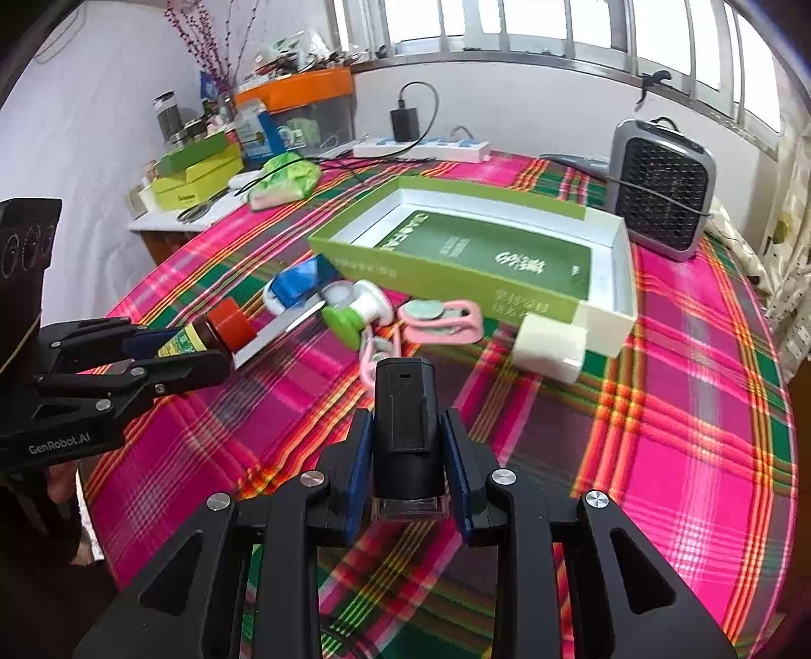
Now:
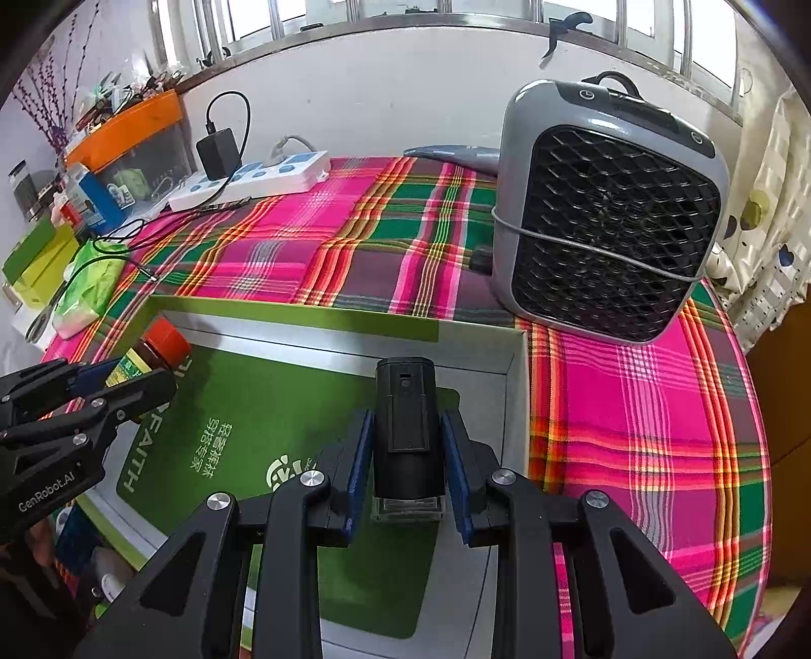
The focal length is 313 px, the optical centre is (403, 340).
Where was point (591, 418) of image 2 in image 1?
[654, 276]
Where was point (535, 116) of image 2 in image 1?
[626, 134]
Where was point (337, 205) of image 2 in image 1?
[504, 173]
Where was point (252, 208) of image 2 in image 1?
[438, 164]
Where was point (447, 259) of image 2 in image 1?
hidden
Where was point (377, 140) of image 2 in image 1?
[515, 146]
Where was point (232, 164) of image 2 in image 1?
[416, 134]
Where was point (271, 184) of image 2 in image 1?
[453, 152]
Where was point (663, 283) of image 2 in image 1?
[684, 214]
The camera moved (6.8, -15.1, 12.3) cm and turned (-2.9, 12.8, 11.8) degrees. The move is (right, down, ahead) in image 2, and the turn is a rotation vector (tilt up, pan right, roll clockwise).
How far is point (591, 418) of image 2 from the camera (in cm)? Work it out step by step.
Same point in image 1: (654, 276)
Lens distortion: too large to triangulate
Estimated depth ≈ 13.1 cm
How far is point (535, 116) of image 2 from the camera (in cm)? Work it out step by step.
Same point in image 1: (626, 134)
Lens distortion: too large to triangulate
Estimated depth ≈ 9.1 cm
